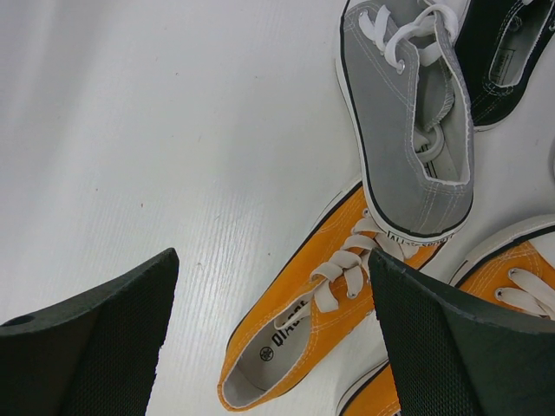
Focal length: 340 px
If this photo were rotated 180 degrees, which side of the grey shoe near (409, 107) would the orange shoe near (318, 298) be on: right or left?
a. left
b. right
b.
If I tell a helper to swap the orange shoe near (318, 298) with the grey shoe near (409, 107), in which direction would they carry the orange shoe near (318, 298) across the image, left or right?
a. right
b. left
a.
